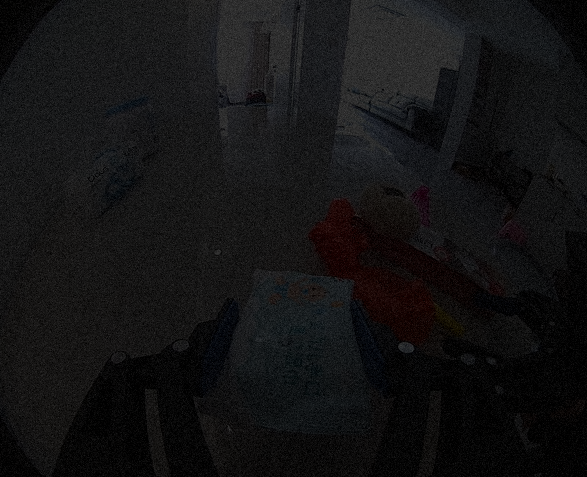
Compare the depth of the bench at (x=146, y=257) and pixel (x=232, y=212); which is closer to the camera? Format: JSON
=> {"result": "bench at (x=146, y=257)"}
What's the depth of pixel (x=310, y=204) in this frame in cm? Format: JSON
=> {"result_cm": 32.3}
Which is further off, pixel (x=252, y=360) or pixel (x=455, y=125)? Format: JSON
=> {"result": "pixel (x=455, y=125)"}
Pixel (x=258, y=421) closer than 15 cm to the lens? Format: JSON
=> {"result": true}
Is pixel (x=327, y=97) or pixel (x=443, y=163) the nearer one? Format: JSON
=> {"result": "pixel (x=327, y=97)"}
